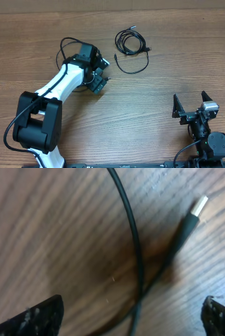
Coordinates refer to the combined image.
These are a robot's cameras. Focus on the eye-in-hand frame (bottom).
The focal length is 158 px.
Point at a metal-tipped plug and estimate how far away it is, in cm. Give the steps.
Position in the image: (199, 206)
Edges: (194, 214), (204, 195)
Apparent size = sqrt((204 - 194)**2 + (214 - 195)**2) = 21 px
Physical size ~ 1.4 cm
Depth = focal length * physical size / apparent size = 158 * 1.4 / 21 = 10.5 cm
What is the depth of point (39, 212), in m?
0.117
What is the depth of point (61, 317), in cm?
9.5
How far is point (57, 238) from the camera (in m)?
0.120
